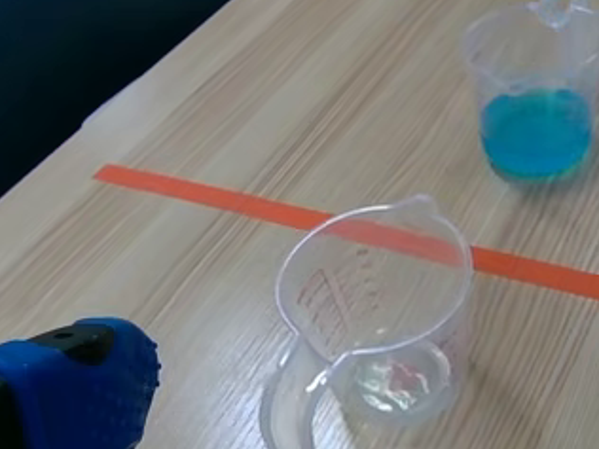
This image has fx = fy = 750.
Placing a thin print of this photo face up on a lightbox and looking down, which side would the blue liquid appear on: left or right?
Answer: right
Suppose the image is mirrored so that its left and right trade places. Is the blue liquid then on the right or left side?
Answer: left
